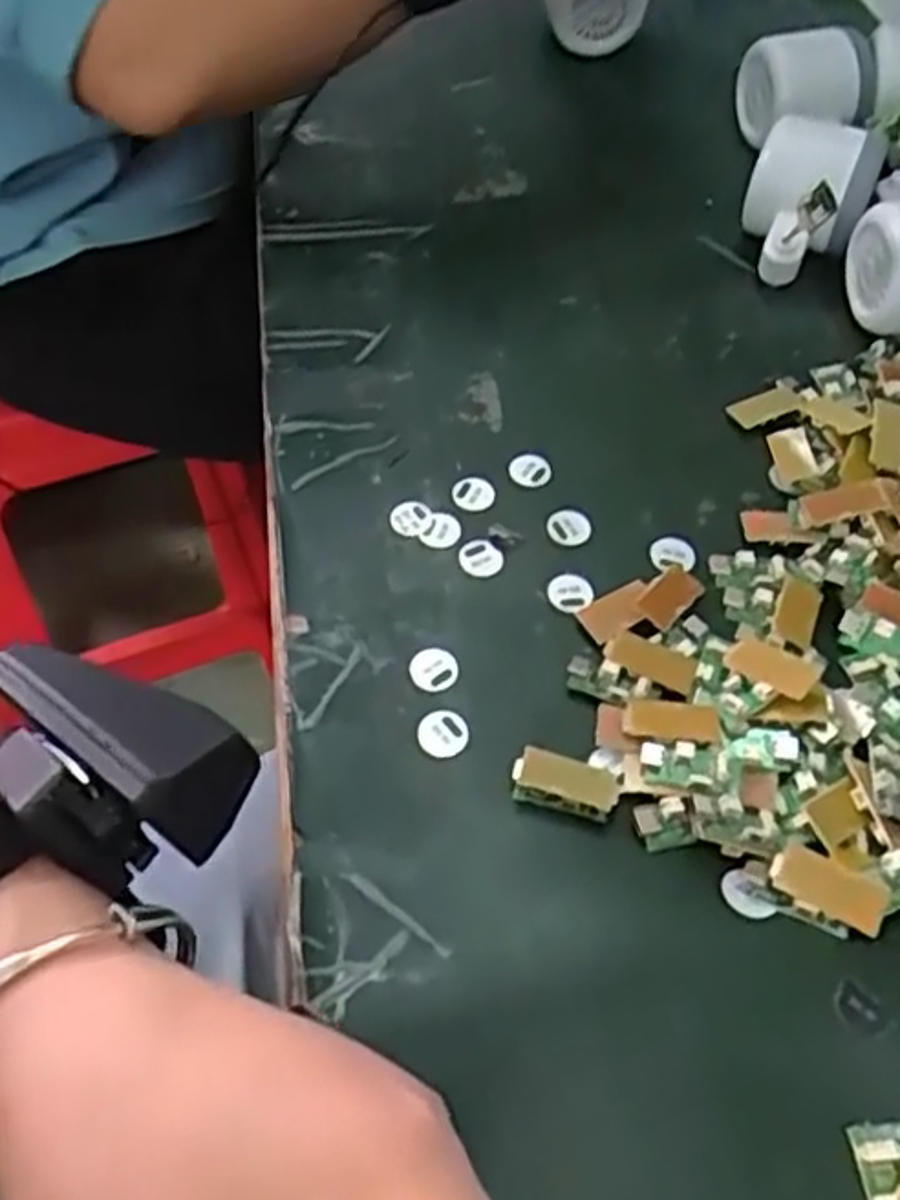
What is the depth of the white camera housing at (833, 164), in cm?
53.1
